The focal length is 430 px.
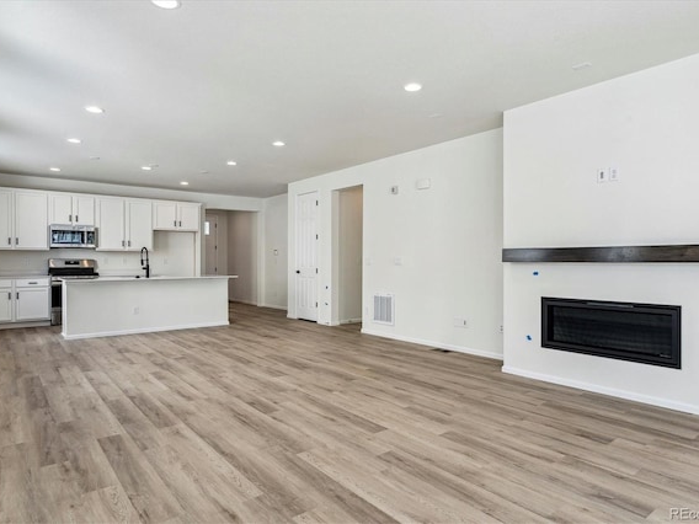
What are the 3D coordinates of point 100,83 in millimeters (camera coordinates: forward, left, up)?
(3766, 2138, 1536)

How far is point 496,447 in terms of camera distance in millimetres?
2715

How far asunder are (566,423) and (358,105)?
3.31m

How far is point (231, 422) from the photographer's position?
317cm

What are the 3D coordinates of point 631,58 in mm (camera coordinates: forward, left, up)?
(3299, -2163, 1558)

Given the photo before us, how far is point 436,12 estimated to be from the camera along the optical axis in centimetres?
269

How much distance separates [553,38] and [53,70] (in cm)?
382

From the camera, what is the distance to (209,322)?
7.69 metres

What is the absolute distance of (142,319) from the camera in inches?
277

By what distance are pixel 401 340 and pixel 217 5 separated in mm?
4844

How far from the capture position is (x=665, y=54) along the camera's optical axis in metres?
3.25

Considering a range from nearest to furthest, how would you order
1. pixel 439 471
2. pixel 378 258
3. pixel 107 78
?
pixel 439 471
pixel 107 78
pixel 378 258

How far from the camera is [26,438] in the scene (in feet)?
9.48

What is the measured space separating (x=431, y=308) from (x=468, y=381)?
1.83m

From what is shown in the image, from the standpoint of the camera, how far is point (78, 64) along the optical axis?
3.40m

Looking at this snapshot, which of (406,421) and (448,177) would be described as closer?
(406,421)

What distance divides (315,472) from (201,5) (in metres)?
2.79

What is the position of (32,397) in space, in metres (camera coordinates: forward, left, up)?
(3.74, 2.70, -1.16)

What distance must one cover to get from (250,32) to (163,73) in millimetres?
1071

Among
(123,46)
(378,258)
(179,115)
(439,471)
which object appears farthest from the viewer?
(378,258)

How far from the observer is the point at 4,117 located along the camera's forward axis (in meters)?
4.69

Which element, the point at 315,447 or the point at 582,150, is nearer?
the point at 315,447
